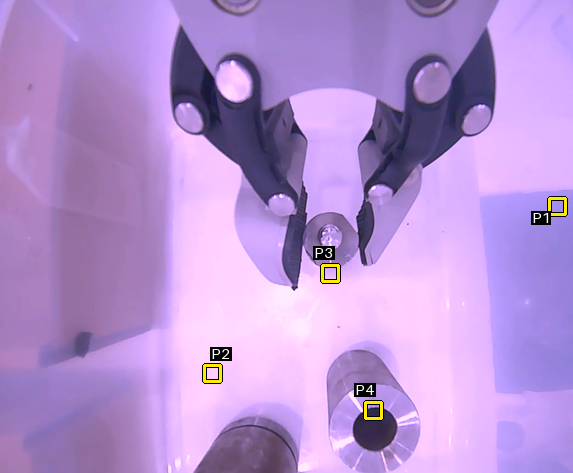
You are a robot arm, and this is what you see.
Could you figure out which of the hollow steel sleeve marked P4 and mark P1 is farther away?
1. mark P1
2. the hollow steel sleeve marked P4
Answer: 1
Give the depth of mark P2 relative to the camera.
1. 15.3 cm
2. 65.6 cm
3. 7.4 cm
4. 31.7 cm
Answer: 1
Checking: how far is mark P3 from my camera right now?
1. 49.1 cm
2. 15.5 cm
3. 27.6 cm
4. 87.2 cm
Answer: 2
